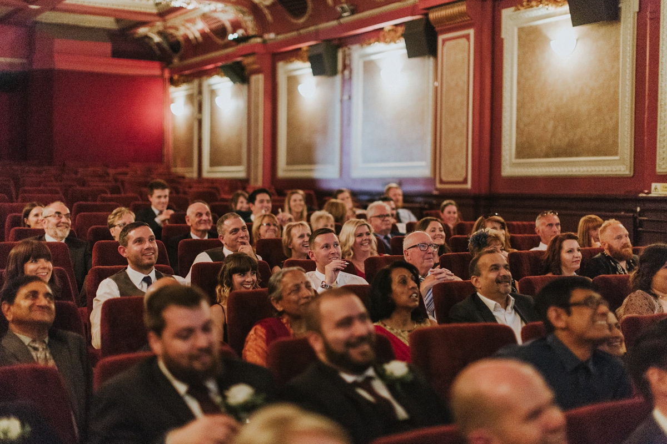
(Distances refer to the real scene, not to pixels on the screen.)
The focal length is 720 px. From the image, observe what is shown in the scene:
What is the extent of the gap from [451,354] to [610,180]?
4.72 meters

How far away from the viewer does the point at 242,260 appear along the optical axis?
2967mm

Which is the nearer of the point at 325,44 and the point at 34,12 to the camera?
the point at 325,44

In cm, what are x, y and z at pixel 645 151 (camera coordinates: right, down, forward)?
(259, -59, 596)

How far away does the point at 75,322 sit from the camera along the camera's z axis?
2.52m

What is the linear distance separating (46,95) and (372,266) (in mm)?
12664

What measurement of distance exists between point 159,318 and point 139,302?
3.14ft

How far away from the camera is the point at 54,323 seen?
2.48 m

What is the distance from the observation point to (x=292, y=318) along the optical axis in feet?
8.04

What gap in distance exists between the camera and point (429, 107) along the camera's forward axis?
822 cm

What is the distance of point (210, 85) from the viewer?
12.8 m

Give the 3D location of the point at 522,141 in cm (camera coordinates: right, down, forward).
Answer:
(187, -80, 711)

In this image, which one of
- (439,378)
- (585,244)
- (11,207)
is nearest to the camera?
(439,378)

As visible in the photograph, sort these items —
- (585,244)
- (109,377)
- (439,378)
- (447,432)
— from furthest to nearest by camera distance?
(585,244), (439,378), (109,377), (447,432)

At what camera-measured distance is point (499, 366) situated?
120 centimetres

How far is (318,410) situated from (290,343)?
339 mm

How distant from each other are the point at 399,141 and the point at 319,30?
2.09 m

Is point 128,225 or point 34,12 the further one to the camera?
point 34,12

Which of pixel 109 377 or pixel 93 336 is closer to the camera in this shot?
pixel 109 377

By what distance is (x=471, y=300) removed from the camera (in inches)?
110

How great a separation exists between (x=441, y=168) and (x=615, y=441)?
20.9 ft

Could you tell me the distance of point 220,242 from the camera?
4.29 metres

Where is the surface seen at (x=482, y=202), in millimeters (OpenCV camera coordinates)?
(1529, -197, 7363)
